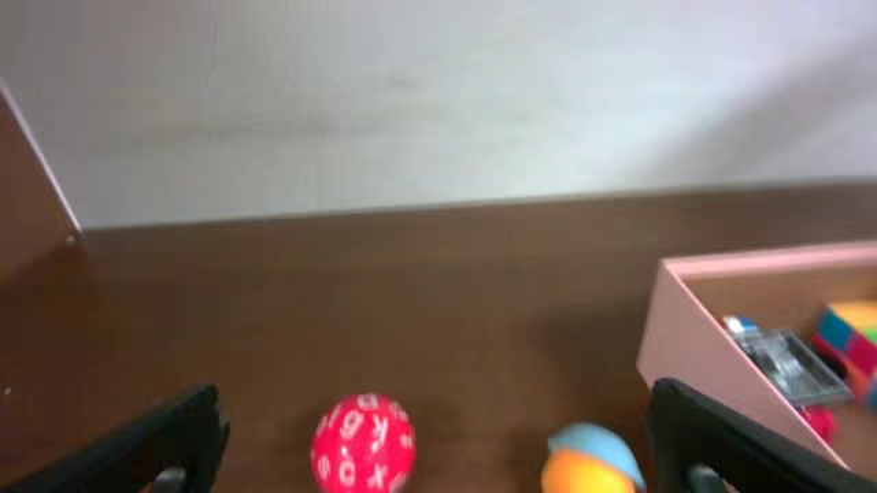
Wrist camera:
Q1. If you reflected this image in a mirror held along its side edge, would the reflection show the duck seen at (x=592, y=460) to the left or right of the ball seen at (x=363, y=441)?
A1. left

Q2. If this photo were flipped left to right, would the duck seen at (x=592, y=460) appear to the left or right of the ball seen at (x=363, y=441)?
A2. left

